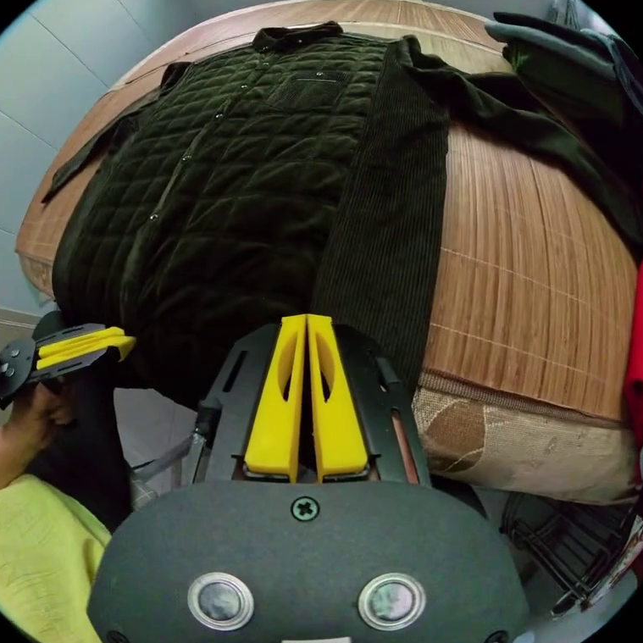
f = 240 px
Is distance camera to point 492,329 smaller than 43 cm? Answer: yep
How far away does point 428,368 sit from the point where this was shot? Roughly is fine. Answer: about 18 cm
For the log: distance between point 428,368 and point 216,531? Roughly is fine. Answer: about 19 cm
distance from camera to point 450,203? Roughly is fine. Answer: about 21 cm
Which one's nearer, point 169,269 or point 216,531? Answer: point 216,531
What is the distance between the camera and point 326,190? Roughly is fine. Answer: about 21 cm
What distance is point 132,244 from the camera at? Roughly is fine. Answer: about 24 cm
